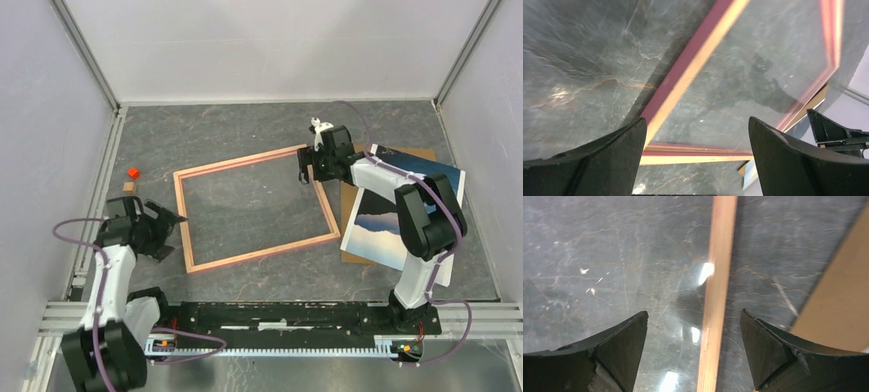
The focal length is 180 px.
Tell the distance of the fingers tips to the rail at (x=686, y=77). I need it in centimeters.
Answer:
5.5
